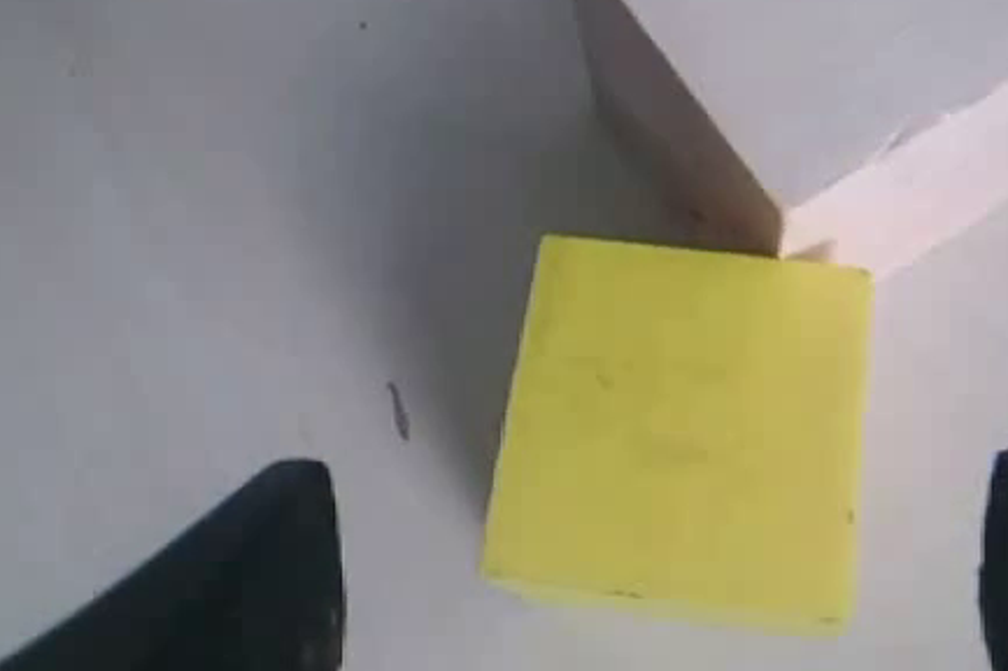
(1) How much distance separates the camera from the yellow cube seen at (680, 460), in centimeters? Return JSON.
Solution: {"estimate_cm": 18.8}
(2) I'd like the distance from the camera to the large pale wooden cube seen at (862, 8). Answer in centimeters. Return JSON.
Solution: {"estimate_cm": 19.6}
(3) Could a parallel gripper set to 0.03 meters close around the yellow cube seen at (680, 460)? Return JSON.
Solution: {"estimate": false}
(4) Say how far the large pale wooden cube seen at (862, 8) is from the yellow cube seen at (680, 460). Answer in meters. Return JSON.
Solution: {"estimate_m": 0.082}
